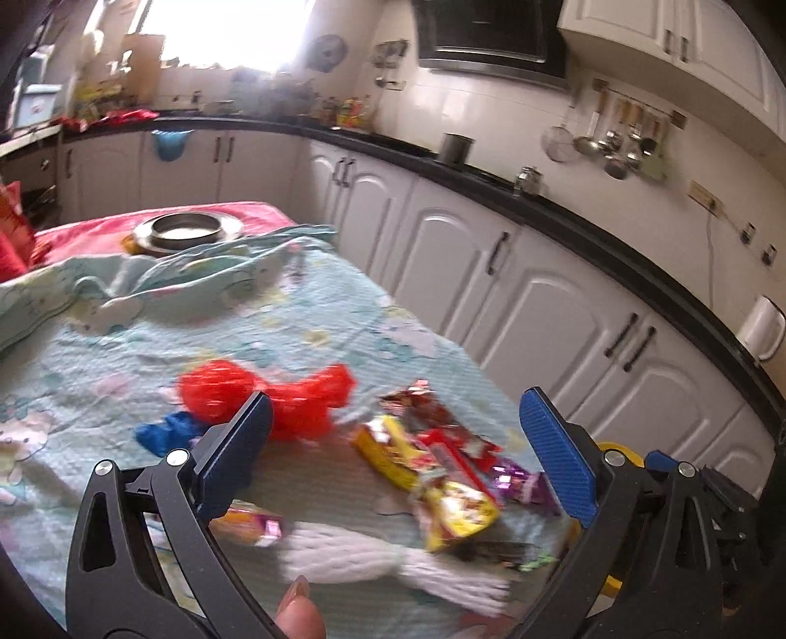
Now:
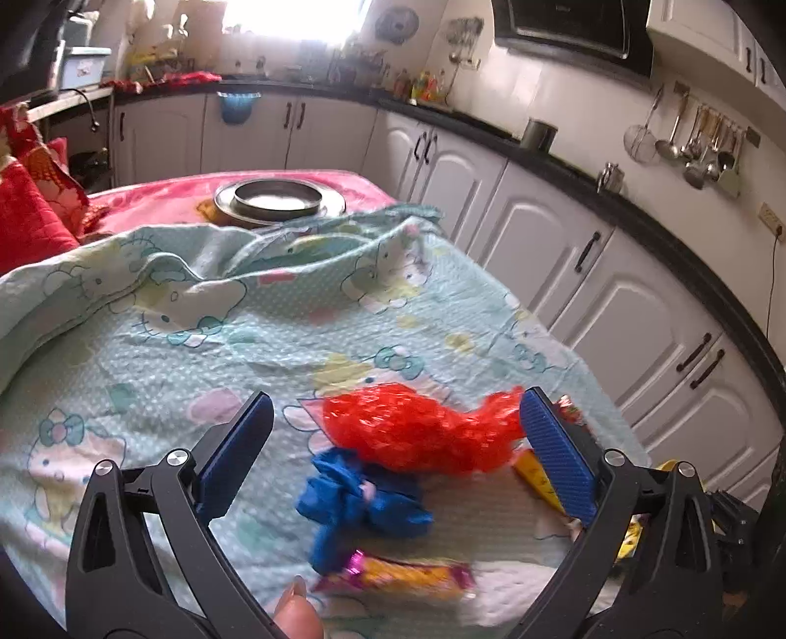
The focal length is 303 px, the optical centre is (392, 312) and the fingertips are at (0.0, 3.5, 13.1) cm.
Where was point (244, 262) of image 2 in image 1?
[146, 282]
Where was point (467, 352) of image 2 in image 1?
[323, 346]
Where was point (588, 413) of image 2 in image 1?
[460, 398]
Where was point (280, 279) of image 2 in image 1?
[168, 293]
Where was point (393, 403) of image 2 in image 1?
[213, 372]
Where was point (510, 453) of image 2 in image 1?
[333, 423]
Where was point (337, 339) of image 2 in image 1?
[209, 338]
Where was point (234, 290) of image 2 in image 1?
[134, 304]
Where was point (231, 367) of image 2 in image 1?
[125, 358]
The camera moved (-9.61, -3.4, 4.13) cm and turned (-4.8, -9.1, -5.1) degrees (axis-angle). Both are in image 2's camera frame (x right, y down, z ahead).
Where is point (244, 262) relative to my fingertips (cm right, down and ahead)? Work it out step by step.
Same point in image 1: (146, 282)
Lens distortion: too large to triangulate
Depth ≈ 25.8 cm
Right of the camera ≈ -13.9 cm
Down from the camera ≈ -4.8 cm
Offset = (right, down, depth) - fingertips = (-13.9, -4.8, 25.8) - (0.0, 3.5, 13.1) = (-13.9, -8.3, 12.7) cm
Between the fingers? no
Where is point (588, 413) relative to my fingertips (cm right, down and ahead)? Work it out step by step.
Same point in image 1: (460, 398)
Lens distortion: too large to triangulate
Depth ≈ 26.5 cm
Right of the camera ≈ 21.2 cm
Down from the camera ≈ 10.9 cm
Offset = (right, down, depth) - fingertips = (21.2, 10.9, 26.5) - (0.0, 3.5, 13.1) = (21.2, 7.4, 13.4) cm
Between the fingers? no
